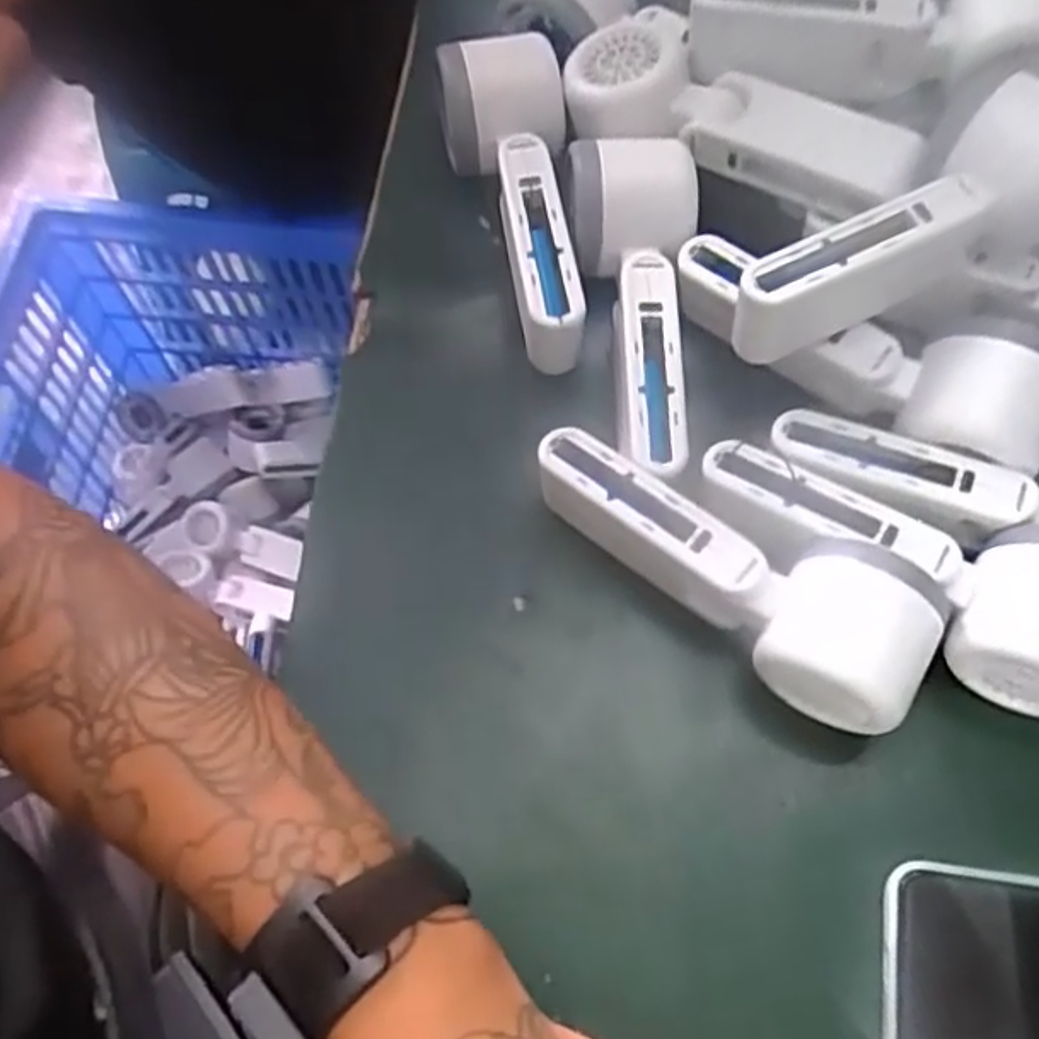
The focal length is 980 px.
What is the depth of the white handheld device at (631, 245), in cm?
42.3
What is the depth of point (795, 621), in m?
0.351
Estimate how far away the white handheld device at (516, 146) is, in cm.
44.5
